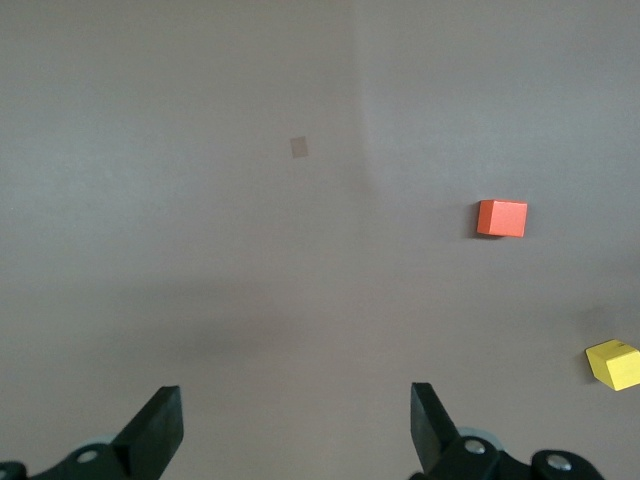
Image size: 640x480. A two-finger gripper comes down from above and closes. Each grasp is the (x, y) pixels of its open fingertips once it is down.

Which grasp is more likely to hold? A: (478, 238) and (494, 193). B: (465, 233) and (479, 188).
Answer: A

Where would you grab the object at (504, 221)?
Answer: [[478, 242], [518, 194]]

